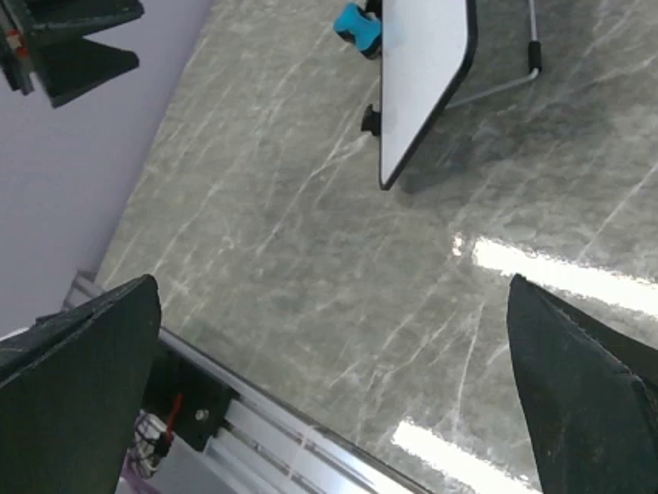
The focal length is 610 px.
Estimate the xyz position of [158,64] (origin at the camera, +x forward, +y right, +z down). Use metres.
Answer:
(0.887, -0.249, -0.268)

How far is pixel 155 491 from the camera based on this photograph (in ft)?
2.116

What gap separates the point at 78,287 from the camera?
0.885 meters

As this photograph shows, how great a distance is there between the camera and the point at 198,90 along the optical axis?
0.840 metres

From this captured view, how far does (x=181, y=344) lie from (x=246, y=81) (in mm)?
336

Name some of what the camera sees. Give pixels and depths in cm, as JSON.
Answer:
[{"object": "board", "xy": [429, 5], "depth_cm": 44.5}]

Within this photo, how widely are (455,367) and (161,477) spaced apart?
0.358m

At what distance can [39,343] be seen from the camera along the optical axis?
0.339 feet

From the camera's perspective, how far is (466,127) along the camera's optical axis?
0.531 meters

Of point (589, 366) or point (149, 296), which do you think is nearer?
point (589, 366)

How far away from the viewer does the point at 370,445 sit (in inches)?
19.76

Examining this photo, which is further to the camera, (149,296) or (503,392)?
(503,392)

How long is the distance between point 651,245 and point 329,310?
0.927ft

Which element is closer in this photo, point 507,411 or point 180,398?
point 507,411

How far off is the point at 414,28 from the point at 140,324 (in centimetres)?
40.6

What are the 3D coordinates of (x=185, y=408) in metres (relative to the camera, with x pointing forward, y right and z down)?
(0.648, -0.150, 0.168)

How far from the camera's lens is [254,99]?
746 mm

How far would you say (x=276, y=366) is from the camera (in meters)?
0.595
